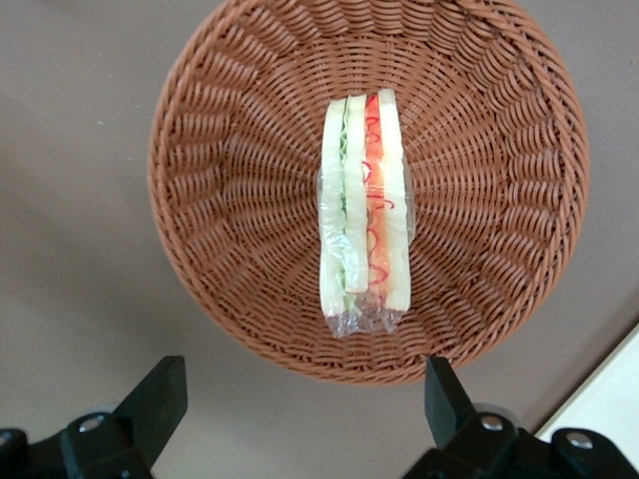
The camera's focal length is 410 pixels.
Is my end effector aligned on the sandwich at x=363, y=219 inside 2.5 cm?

no

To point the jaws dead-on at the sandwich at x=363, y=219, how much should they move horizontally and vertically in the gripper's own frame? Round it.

3 cm to the right and 5 cm up

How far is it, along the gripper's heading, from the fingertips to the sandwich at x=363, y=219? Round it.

7 cm

